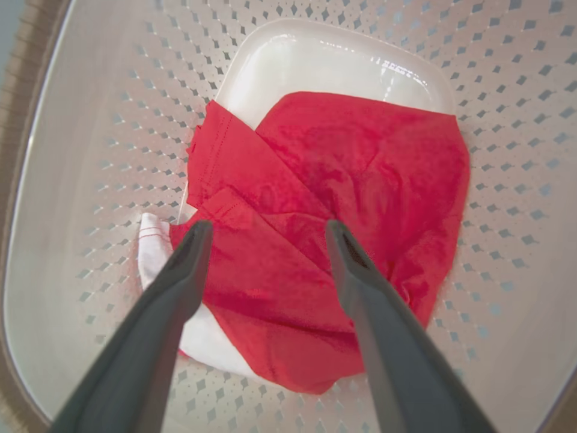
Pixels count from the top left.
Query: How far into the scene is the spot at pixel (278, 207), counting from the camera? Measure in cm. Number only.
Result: 20.7
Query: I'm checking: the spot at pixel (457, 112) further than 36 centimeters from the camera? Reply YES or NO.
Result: NO.
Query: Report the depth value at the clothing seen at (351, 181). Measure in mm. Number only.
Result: 200
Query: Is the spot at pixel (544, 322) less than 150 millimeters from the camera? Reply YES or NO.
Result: YES.
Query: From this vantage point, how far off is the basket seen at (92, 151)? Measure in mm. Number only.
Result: 157
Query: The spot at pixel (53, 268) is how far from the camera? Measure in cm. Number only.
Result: 15.1
